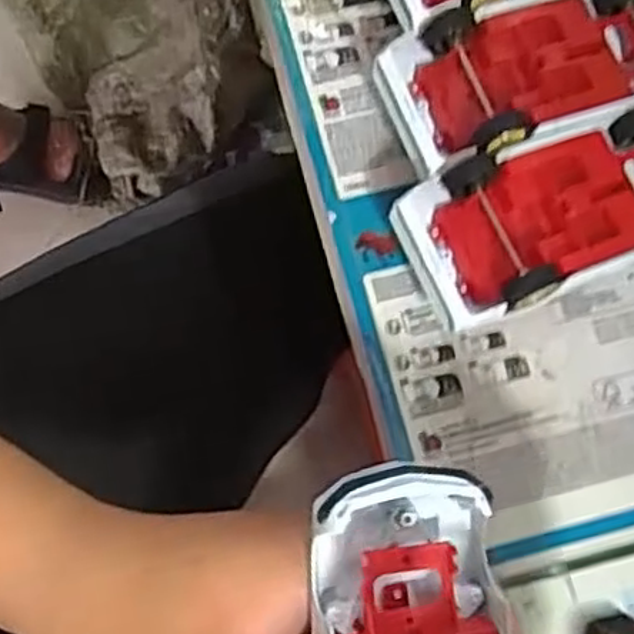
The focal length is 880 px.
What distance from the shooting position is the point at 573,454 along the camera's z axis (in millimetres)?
327

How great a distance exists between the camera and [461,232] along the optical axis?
1.060 ft

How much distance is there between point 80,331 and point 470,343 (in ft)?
0.947

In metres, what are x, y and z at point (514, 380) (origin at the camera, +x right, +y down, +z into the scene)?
(0.074, 0.024, 0.333)

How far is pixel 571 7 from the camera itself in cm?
35.1

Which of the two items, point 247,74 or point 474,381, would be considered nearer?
point 474,381

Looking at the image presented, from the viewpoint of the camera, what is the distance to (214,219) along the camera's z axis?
0.530 m

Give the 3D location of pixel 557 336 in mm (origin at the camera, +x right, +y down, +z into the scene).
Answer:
(91, 7, 338)

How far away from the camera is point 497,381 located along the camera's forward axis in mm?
332

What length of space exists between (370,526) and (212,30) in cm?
83.7

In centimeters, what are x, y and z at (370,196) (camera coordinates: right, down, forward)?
(2.1, -4.7, 34.9)

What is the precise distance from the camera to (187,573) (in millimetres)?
246

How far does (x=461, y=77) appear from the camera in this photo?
345 millimetres

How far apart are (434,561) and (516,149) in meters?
0.155

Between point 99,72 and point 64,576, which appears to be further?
point 99,72

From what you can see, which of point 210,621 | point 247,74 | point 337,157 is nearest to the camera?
point 210,621

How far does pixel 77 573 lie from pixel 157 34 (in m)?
0.871

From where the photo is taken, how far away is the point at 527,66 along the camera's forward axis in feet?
1.104

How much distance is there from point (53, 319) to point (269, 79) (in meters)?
0.561

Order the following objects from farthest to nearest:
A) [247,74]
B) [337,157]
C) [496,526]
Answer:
[247,74] > [337,157] > [496,526]

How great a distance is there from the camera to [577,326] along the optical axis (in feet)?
1.116

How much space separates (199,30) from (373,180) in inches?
27.86

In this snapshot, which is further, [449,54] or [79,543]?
[449,54]
